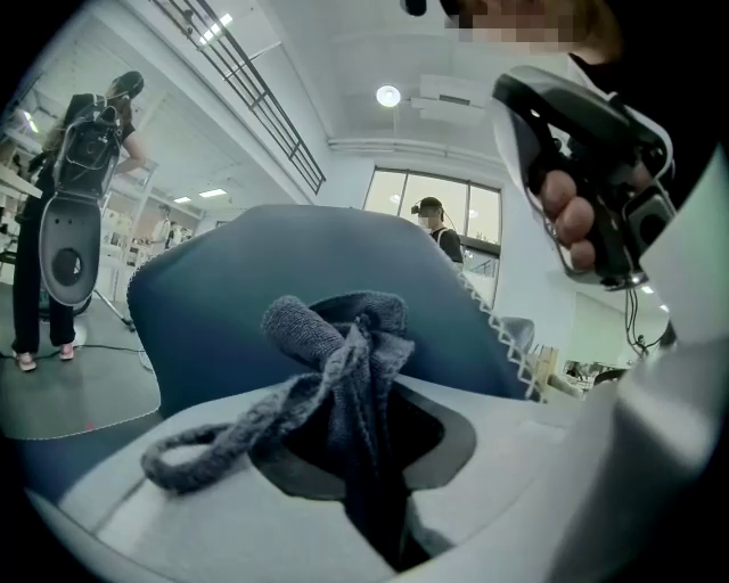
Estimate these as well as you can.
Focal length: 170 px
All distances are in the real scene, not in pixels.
| dist the spot at <369, 165> to the spot at <209, 219> | 6.26 m |
| depth of the spot at <209, 219> | 5.05 m |
| more distant: the spot at <521, 308> or the spot at <369, 165> | The spot at <369, 165> |
| the spot at <436, 193> compared to the spot at <279, 163>, nearer | The spot at <279, 163> |
| range the spot at <521, 308> to the spot at <242, 196> | 7.41 m |
| lens-to-spot at <242, 196> distance | 3.70 m |
| 3D distance between the spot at <436, 193> and the spot at <279, 163> | 3.75 m |
